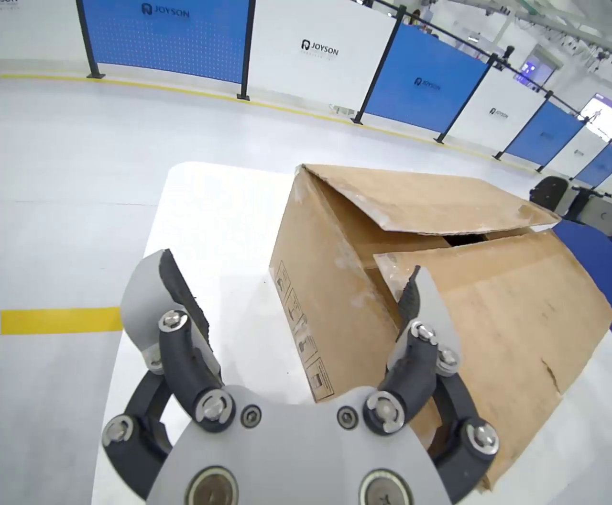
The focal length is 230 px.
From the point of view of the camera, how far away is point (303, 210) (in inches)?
8.12

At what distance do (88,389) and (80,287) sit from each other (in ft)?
1.330

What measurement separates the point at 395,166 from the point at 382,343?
2.623 m

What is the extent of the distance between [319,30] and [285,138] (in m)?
1.201

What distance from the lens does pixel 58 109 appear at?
1530 millimetres

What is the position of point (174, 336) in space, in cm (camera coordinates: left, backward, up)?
(4.0, -7.4, -2.6)

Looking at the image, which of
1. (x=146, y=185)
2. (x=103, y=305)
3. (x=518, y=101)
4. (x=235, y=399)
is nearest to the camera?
(x=235, y=399)

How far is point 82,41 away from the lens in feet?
5.887

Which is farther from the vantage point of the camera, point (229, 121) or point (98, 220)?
point (229, 121)

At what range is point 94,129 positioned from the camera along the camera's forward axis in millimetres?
1486

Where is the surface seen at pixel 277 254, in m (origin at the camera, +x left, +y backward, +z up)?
(0.025, -0.284, 0.004)

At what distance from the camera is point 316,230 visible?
190 millimetres

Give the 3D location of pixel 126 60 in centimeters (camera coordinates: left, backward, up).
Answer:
(163.6, -201.8, 190.0)

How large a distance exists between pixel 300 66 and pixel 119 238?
2529 mm

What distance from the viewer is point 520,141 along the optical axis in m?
3.526

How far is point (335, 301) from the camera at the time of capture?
0.576 feet

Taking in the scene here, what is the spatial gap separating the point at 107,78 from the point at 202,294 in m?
3.026

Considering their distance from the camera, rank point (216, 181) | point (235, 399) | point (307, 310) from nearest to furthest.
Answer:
point (235, 399) → point (307, 310) → point (216, 181)

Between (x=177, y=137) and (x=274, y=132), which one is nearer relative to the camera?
(x=177, y=137)

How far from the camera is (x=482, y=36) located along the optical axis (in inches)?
109.57

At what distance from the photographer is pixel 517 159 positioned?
3.872 meters

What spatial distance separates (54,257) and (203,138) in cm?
128.4

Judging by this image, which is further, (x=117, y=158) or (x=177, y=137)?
(x=177, y=137)
